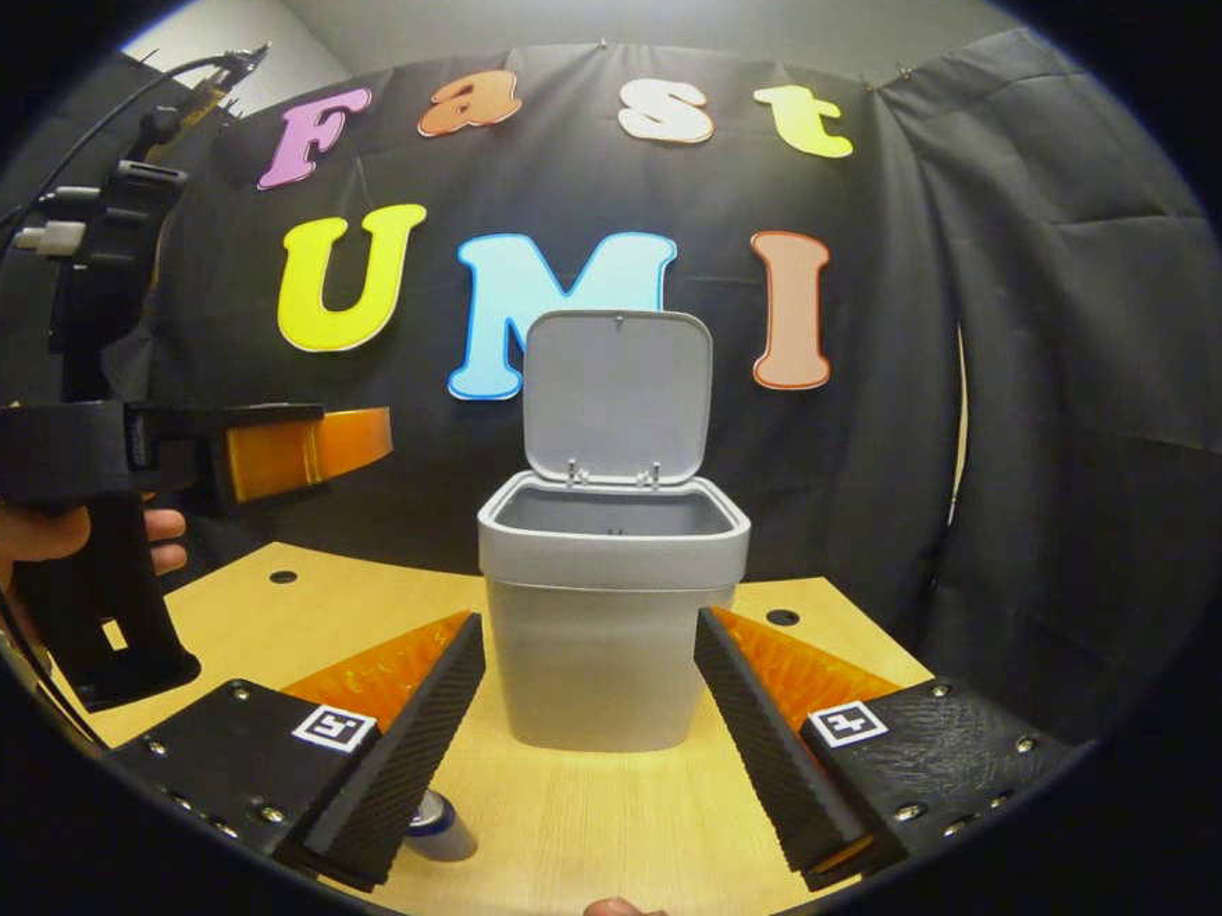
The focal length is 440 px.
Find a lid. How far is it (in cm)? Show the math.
Pixel: (617, 364)
Edge pixels: (524, 396), (709, 396)
Span in pixels = 709 - 524 = 185 px
True span ≈ 19.1 cm
Distance = focal length × true span / span in pixels = 440 × 19.1 / 185 = 45.4 cm
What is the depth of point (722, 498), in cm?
37.9
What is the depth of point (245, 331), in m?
0.64
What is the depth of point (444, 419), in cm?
66.7
